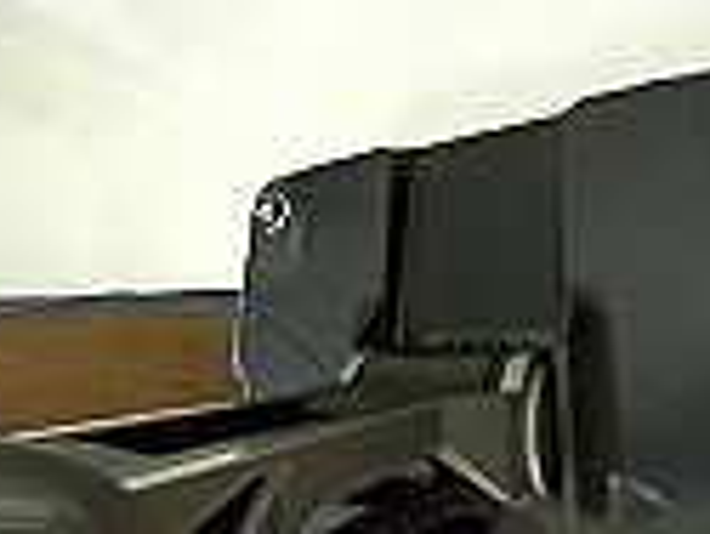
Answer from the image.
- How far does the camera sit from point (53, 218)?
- ~142.7 centimeters
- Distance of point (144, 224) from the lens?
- ~135.5 centimeters
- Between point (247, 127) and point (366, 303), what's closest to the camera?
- point (366, 303)
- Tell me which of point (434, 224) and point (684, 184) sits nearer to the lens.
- point (684, 184)
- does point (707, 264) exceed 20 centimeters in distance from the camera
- yep
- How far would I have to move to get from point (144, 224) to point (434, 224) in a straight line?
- ~99.3 centimeters
